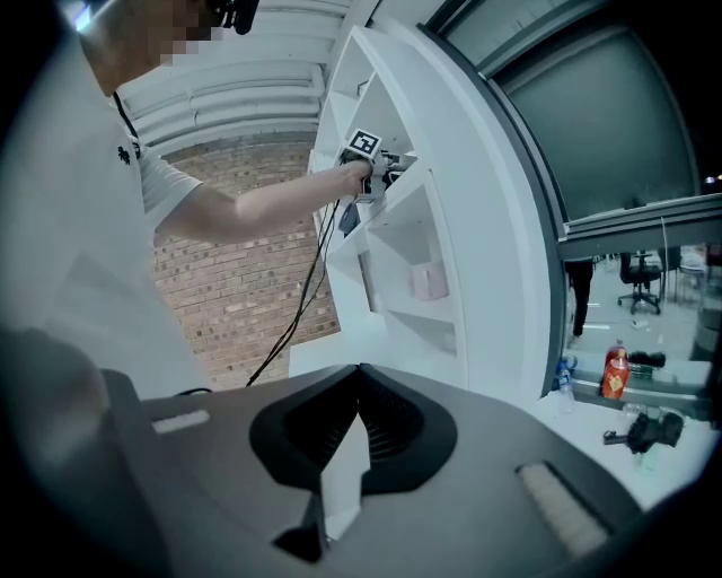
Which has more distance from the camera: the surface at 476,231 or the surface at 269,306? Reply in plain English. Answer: The surface at 269,306 is the more distant one.
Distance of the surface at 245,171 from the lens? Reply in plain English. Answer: Looks like 105.0 centimetres.
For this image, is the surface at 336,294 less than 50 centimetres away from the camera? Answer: No.
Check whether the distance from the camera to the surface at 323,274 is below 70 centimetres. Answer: No.
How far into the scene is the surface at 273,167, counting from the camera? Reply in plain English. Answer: Roughly 113.5 centimetres from the viewpoint.
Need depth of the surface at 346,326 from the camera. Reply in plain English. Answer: About 117.2 centimetres from the camera.
